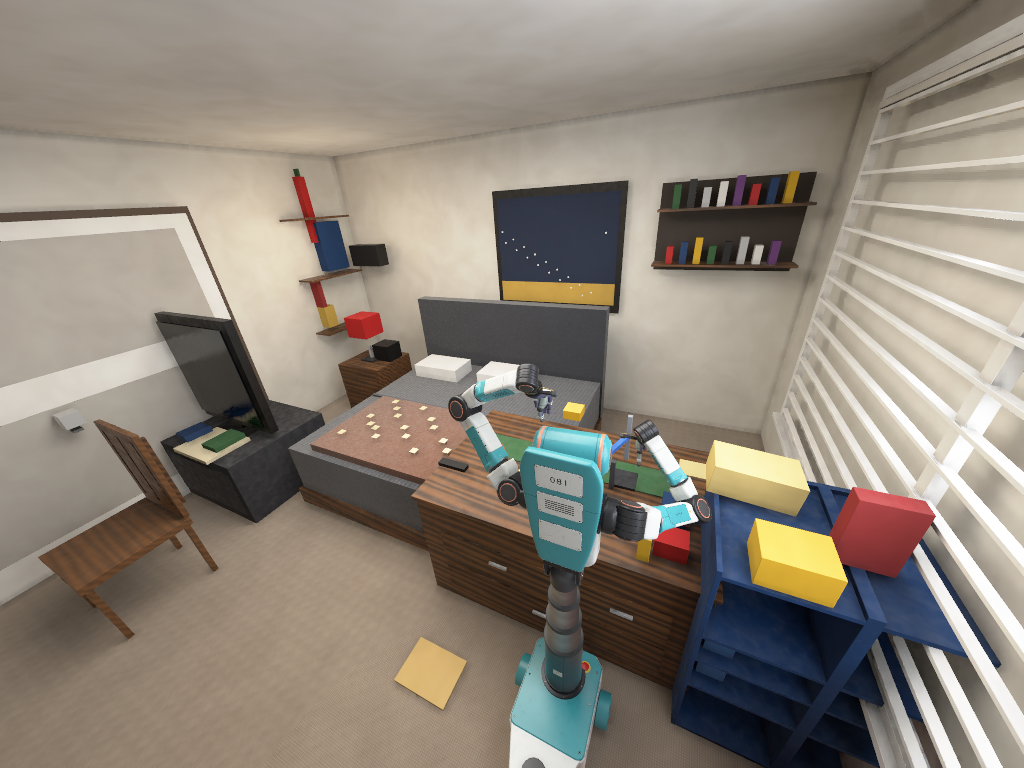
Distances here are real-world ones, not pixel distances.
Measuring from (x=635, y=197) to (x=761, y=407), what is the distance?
2212 millimetres

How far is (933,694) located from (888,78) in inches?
113.65

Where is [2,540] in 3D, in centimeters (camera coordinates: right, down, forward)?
(-325.5, 100.0, 229.4)

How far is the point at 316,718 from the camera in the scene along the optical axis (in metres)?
1.707

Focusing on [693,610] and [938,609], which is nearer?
[938,609]

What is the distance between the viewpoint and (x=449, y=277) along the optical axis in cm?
413.5

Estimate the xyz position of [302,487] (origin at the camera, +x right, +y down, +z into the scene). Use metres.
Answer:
(-1.704, 0.842, 2.921)

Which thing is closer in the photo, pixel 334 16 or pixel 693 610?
pixel 334 16

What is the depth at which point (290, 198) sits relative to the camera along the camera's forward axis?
3.733 m

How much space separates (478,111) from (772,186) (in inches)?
81.96

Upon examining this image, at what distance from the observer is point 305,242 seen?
12.939ft

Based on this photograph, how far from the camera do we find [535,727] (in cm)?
146.2

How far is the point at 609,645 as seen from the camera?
1.763 meters

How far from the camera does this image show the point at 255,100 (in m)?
1.955

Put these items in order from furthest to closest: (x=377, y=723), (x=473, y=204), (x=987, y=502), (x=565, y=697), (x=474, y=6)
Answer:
(x=473, y=204), (x=377, y=723), (x=565, y=697), (x=474, y=6), (x=987, y=502)

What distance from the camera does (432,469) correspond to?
2.332 meters

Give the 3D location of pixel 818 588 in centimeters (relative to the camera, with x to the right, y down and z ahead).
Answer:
(87.6, 58.5, 102.7)

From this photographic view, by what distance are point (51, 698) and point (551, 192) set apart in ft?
14.857

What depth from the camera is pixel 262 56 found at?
1.426 metres

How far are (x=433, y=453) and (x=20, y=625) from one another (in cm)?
267.9

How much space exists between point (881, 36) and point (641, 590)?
2.734m

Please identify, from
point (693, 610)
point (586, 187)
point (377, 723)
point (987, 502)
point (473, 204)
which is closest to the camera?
point (987, 502)

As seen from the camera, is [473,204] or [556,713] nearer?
[556,713]
